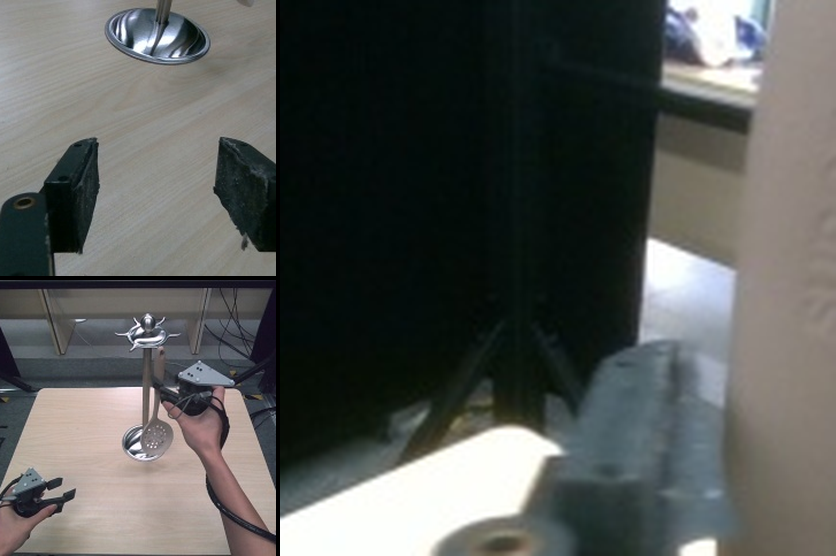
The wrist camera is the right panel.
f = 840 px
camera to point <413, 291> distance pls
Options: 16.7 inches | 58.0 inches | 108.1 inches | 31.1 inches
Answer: 58.0 inches
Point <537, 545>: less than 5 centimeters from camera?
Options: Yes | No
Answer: No
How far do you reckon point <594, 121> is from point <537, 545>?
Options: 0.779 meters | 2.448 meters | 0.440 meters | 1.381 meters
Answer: 1.381 meters
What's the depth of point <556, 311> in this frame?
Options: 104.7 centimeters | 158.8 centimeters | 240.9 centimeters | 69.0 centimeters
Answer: 158.8 centimeters
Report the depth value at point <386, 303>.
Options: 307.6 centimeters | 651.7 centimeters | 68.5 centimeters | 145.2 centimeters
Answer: 145.2 centimeters
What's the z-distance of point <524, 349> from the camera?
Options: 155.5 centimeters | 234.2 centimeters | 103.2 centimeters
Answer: 155.5 centimeters
